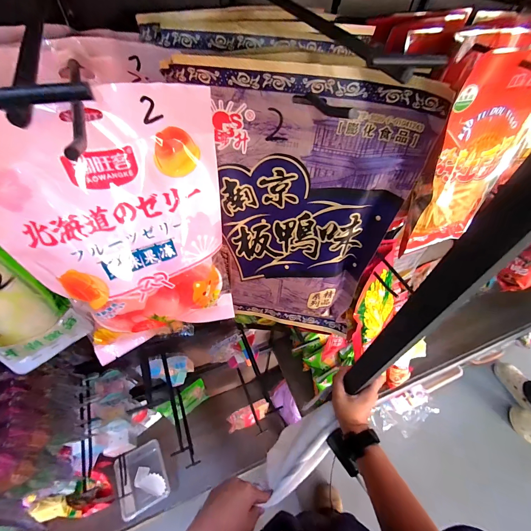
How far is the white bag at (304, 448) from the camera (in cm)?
50.9
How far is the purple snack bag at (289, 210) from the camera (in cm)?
26.3
